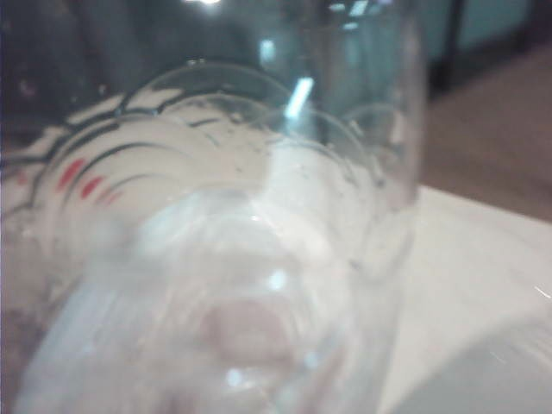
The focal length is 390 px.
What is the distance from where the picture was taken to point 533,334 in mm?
234

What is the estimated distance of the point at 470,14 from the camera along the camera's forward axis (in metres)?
2.158

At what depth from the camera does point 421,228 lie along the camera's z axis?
1.034 ft

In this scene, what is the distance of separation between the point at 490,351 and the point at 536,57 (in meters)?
3.161

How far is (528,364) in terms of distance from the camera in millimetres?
219

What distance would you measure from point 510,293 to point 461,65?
7.981 feet

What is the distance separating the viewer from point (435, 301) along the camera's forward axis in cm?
25.8

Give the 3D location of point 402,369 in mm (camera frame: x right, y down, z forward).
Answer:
(69, 93, 223)

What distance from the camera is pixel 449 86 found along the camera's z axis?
7.746ft

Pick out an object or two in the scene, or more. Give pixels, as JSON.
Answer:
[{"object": "bottle", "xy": [225, 250]}]

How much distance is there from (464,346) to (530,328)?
1.73 inches

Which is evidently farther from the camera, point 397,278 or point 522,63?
point 522,63

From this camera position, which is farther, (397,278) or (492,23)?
(492,23)

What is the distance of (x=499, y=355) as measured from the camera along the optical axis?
0.225m

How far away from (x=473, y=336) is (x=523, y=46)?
312.6 centimetres

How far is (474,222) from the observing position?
316mm

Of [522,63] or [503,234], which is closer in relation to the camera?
[503,234]

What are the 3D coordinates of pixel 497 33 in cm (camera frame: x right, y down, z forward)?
(132.7, -105.9, 241.4)
